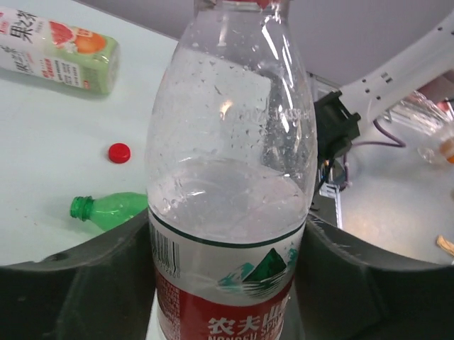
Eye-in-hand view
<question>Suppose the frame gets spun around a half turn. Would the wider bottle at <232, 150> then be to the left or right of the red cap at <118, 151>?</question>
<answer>left</answer>
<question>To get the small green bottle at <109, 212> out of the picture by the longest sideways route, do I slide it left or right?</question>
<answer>right</answer>
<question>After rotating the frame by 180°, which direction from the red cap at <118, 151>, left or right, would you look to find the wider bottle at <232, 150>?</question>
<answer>left</answer>
